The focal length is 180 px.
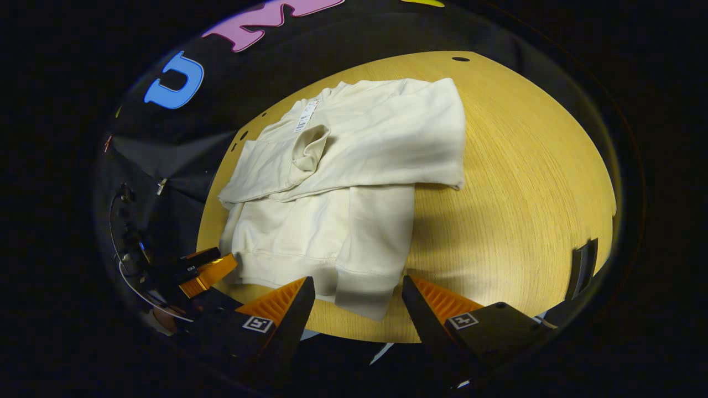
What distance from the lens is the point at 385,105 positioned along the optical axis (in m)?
0.241

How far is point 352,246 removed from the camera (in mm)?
161

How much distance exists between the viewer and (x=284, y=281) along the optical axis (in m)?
0.202

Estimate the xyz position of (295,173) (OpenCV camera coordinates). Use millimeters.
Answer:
(-84, -48, 236)

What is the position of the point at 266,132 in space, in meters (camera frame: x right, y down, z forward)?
(-0.255, -0.231, 0.427)

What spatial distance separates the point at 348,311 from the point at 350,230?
0.346ft

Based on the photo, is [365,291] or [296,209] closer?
[365,291]

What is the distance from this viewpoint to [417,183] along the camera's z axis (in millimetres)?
184

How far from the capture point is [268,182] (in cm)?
28.4

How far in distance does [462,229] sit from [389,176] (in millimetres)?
94

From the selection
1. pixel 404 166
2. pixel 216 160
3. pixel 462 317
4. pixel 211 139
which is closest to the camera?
pixel 462 317

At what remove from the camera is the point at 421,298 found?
0.326ft

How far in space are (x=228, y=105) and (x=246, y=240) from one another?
2.216ft

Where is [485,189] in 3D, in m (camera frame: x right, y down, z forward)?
(0.134, -0.016, 0.146)

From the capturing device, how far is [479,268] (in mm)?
121

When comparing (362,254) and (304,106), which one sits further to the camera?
(304,106)

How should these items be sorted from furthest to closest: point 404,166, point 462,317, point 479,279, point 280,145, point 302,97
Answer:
point 302,97, point 280,145, point 404,166, point 479,279, point 462,317

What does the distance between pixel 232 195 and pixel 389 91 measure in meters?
0.418

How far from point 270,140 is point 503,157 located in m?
0.482

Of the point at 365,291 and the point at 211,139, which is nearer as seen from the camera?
the point at 365,291

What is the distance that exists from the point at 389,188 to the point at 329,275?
12.2 cm

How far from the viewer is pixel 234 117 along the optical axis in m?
0.573

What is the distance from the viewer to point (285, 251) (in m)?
0.217
